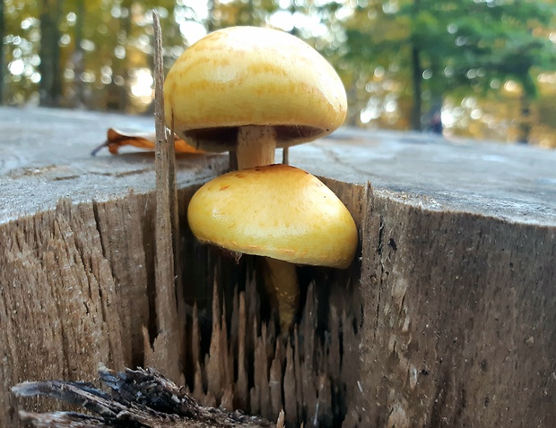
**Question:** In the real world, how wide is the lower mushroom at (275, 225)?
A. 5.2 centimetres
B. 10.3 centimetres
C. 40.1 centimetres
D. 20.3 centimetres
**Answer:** A.

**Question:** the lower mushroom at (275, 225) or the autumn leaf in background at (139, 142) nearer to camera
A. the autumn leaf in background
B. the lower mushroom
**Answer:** B.

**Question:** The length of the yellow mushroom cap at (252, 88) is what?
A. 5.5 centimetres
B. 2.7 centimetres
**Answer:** A.

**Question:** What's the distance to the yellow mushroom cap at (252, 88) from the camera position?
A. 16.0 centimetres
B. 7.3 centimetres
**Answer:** A.

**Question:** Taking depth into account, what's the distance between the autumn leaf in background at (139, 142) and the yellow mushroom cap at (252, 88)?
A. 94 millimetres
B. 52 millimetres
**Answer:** A.

